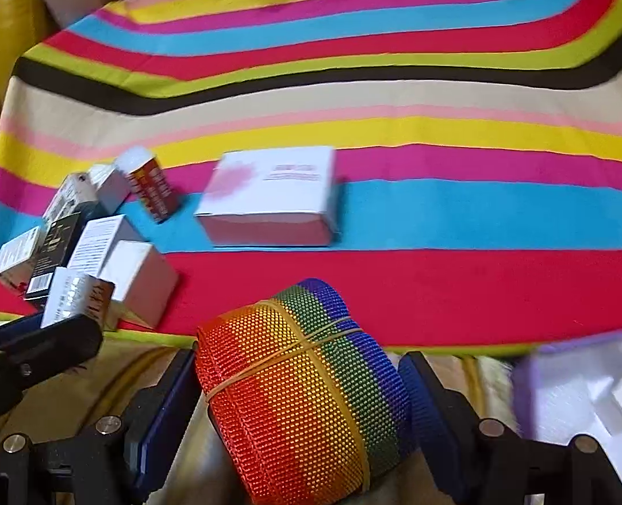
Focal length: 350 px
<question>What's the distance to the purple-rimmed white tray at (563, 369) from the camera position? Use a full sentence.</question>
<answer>The depth of the purple-rimmed white tray at (563, 369) is 14.8 centimetres.</answer>
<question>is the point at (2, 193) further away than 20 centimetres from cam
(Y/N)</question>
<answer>Y</answer>
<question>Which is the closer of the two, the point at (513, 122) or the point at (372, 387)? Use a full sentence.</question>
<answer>Checking the point at (513, 122) against the point at (372, 387), the one with less depth is the point at (372, 387).</answer>
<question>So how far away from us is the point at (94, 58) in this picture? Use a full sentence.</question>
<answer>The point at (94, 58) lies at roughly 40.6 centimetres from the camera.</answer>
